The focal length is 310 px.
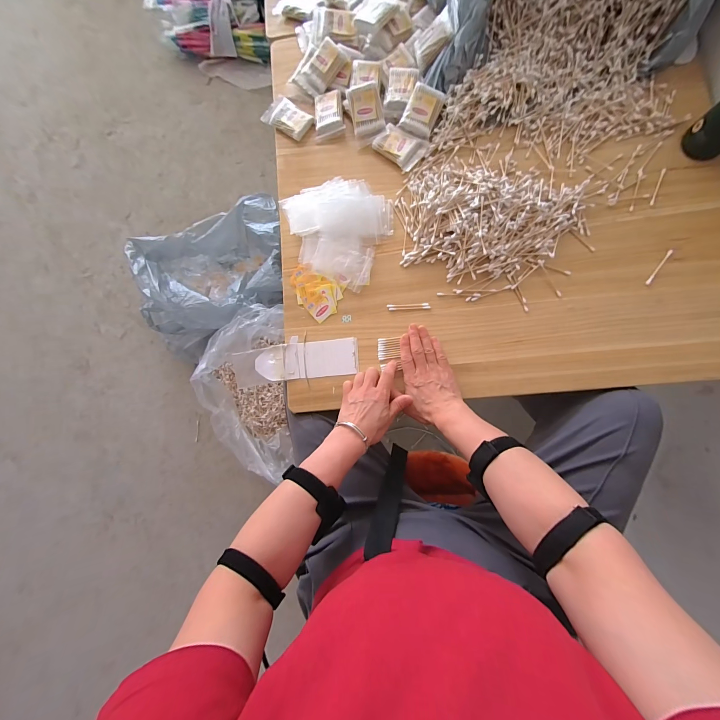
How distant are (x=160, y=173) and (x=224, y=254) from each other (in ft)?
1.730

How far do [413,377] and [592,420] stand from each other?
26.0cm

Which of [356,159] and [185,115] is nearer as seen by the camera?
[356,159]

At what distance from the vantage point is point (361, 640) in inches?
7.85

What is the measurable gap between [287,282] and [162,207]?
3.385 ft

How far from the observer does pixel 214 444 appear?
1.069 metres

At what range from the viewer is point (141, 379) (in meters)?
1.189

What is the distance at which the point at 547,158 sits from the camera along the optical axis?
50.9cm

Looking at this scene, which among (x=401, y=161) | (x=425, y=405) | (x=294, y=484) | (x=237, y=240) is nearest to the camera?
(x=294, y=484)

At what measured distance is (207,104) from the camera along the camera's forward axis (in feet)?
4.025

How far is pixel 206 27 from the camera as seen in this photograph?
1153 mm

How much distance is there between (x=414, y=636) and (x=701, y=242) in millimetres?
637

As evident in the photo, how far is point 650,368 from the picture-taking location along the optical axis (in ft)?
1.446

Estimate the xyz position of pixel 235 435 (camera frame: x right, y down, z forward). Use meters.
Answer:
(-0.370, 0.224, 0.907)

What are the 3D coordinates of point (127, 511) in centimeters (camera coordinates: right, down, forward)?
(-89.1, 58.0, 117.0)

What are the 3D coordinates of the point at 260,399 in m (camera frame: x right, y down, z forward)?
(-0.293, 0.117, 0.899)

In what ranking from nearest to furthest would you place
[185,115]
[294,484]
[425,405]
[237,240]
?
[294,484]
[425,405]
[237,240]
[185,115]

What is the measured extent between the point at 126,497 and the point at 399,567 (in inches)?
52.12

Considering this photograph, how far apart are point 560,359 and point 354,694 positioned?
468 mm

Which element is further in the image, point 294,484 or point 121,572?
point 121,572

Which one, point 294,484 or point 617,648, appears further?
point 294,484

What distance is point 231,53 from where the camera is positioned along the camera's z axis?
1.164m

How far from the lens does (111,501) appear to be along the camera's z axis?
115.7 cm
